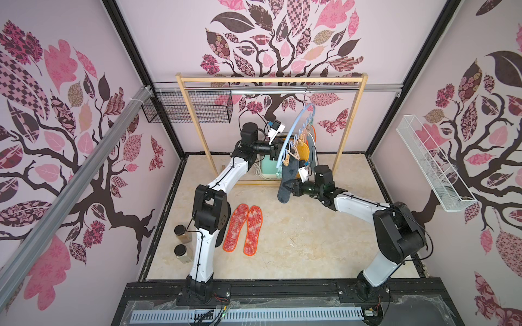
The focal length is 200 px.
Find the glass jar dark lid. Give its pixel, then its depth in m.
(184, 236), 0.823 m
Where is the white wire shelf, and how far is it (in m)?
(449, 188), 0.682 m
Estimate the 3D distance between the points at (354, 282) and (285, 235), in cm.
32.2
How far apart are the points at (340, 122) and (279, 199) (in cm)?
58.9
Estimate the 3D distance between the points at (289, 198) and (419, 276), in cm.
60.2
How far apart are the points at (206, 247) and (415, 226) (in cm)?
57.9
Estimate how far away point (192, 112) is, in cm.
72.2
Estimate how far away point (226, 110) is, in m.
0.843
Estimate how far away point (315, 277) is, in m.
0.802
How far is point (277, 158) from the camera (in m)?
0.769
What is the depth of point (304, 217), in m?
0.960
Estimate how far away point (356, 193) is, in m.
1.059
